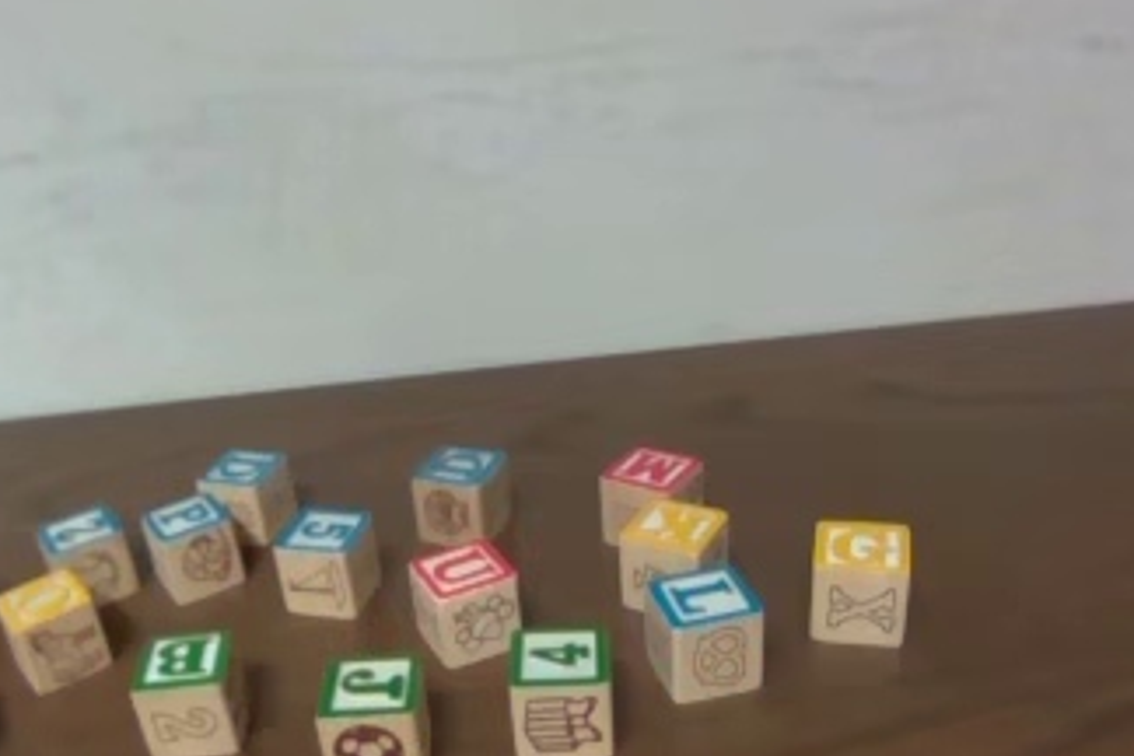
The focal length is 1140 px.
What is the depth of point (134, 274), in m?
0.602
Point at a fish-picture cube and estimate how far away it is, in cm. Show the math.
Pixel: (327, 547)
Endpoints: (327, 509), (327, 614)
Size in pixels = 614 - 509 = 105 px
True size ≈ 4.0 cm
Distance from the camera = focal length × true size / size in pixels = 1140 × 4.0 / 105 = 43.4 cm
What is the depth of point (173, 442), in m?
0.592
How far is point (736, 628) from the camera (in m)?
0.354
